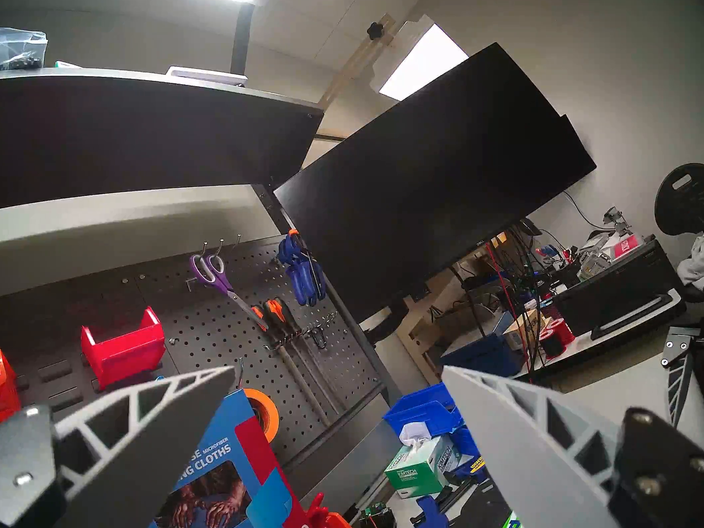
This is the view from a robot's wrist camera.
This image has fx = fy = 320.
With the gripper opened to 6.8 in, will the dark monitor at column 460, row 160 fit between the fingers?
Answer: no
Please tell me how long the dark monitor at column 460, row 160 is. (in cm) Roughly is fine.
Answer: 60 cm
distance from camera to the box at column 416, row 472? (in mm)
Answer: 640 mm
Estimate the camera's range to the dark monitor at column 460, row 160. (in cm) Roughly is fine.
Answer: 65 cm
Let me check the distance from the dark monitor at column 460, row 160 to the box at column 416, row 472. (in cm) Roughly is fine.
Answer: 65 cm
